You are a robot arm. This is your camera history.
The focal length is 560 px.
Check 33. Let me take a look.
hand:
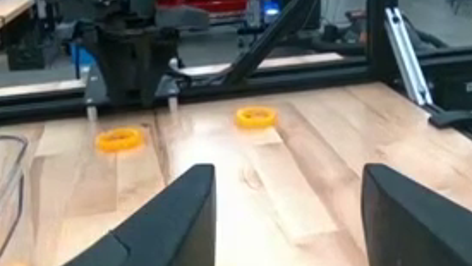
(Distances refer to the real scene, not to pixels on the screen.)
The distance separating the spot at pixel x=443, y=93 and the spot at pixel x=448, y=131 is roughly 21.7 cm.
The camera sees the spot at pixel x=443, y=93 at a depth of 83.2 cm.
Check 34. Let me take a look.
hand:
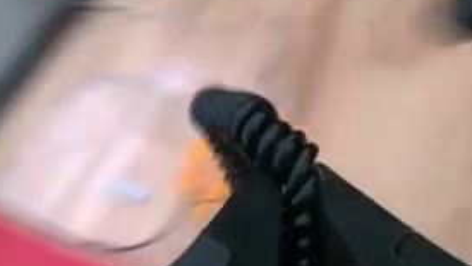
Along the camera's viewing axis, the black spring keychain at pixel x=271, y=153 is 10.6 cm out.
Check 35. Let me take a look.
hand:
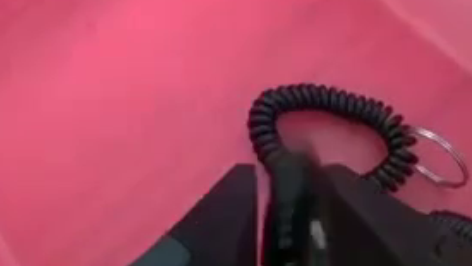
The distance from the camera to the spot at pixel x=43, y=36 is 23.0 cm.
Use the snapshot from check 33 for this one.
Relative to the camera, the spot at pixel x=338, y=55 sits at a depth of 87.7 cm.
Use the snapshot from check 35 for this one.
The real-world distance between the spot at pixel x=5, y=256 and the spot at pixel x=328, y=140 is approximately 11.9 cm.
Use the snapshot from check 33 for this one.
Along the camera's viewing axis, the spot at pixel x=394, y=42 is 77.6 cm out.
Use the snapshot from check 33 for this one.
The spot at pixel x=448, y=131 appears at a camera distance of 63.5 cm.
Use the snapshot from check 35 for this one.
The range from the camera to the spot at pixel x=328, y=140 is 19.5 cm.
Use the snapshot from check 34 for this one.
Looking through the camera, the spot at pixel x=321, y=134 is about 40.5 cm away.
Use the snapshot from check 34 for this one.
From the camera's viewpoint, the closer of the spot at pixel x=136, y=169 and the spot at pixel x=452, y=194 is the spot at pixel x=452, y=194.
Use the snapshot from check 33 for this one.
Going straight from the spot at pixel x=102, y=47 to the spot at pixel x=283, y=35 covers 27.2 cm.
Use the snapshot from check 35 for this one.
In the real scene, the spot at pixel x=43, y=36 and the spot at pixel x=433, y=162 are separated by 16.1 cm, point to point.
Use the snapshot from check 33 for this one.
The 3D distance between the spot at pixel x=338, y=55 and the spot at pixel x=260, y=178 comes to 39.0 cm.
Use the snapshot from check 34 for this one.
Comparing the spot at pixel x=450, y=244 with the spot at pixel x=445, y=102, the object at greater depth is the spot at pixel x=445, y=102.
